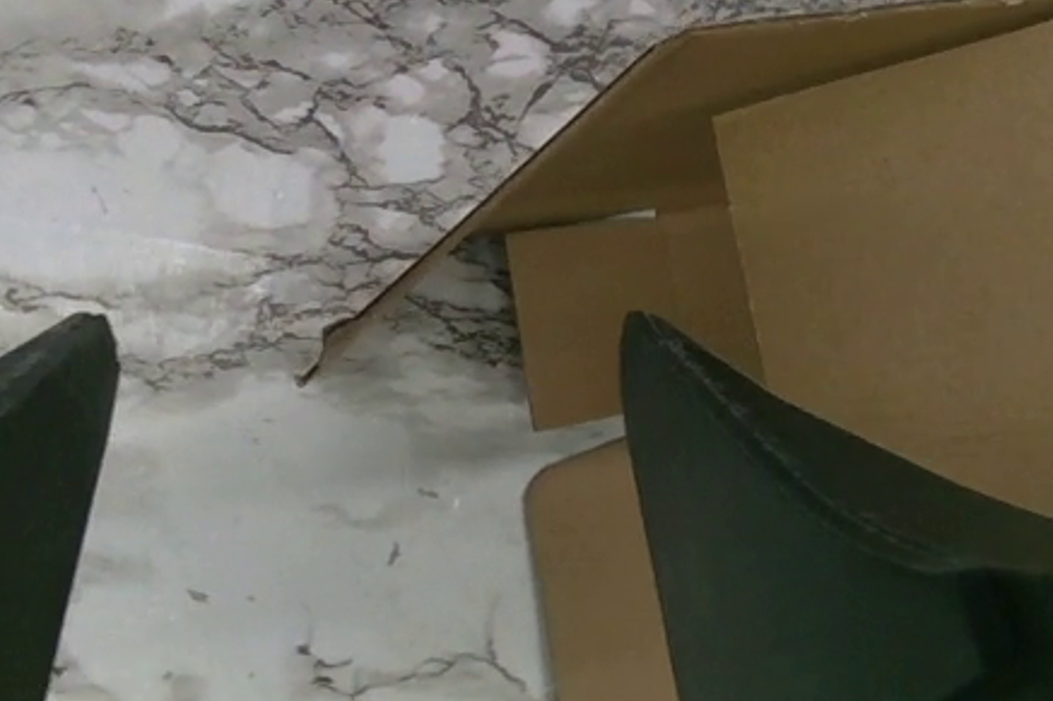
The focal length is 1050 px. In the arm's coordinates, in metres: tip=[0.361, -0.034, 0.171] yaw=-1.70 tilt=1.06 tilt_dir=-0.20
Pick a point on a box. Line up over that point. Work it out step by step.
Box: at (1025, 215)
Going straight down, the gripper lands at: (323, 369)
Error right in the picture ≈ 0.092 m
Error up in the picture ≈ 0.016 m
Picture right, in the arm's axes = (cos(yaw), sin(yaw)) = (cos(-1.70), sin(-1.70)) = (-0.129, -0.992)
Picture up, in the arm's axes = (-sin(yaw), cos(yaw)) = (0.992, -0.129)
Move = error right * picture right + error up * picture up = 0.092 * (-0.129, -0.992) + 0.016 * (0.992, -0.129) = (0.004, -0.093) m
Goal = tip + move = (0.361, -0.034) + (0.004, -0.093) = (0.365, -0.127) m
Distance to move = sqrt(0.004^2 + (-0.093)^2) = 0.093 m
Lined up already (within 0.02 m)? 0.093 >= 0.02, so no
